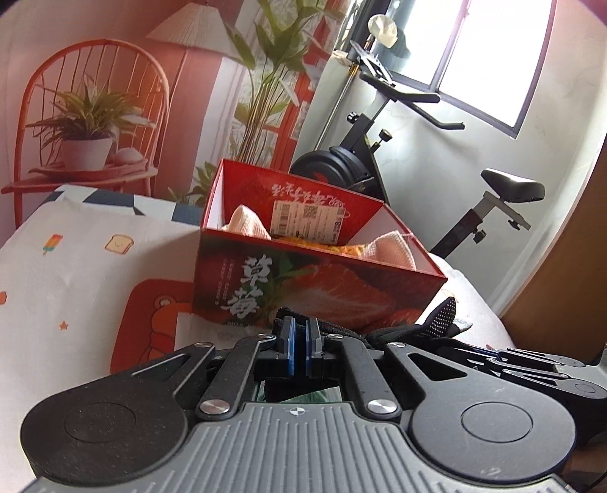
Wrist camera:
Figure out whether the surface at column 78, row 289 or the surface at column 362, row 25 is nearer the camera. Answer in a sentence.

Out of the surface at column 362, row 25 and the surface at column 78, row 289, closest to the camera is the surface at column 78, row 289.

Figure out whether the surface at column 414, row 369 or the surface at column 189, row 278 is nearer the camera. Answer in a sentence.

Out of the surface at column 189, row 278 and the surface at column 414, row 369, closest to the camera is the surface at column 414, row 369.

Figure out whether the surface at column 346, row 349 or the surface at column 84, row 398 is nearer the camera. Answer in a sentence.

Out of the surface at column 84, row 398 and the surface at column 346, row 349, closest to the camera is the surface at column 84, row 398.

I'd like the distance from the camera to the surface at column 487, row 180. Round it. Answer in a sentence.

The surface at column 487, row 180 sits 78 cm from the camera.

